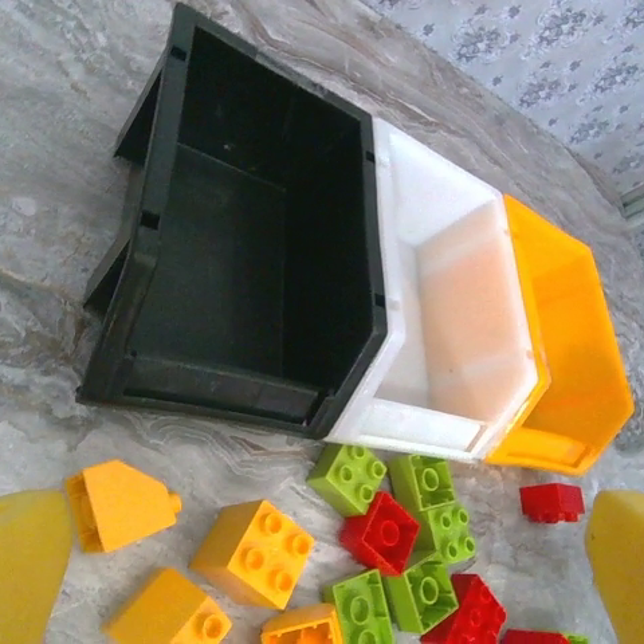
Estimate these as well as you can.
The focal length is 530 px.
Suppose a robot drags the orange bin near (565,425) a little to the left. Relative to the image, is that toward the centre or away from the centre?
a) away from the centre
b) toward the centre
b)
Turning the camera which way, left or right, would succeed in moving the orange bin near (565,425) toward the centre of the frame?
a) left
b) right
b)
